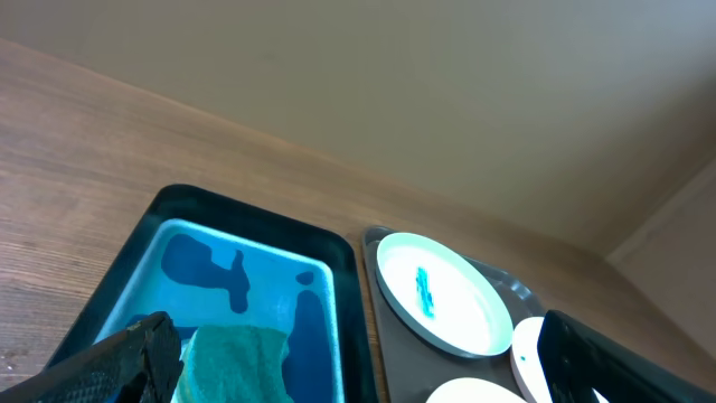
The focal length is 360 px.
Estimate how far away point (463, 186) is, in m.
0.753
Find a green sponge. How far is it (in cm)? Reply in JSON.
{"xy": [235, 354], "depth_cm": 23.0}
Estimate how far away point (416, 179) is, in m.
0.719
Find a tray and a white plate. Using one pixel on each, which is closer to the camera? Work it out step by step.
Tray: at (421, 367), depth: about 33.8 cm
White plate: at (465, 322), depth: about 42.4 cm
Compare the depths: 33.8 < 42.4
Closer: tray
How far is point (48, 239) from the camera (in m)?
0.269
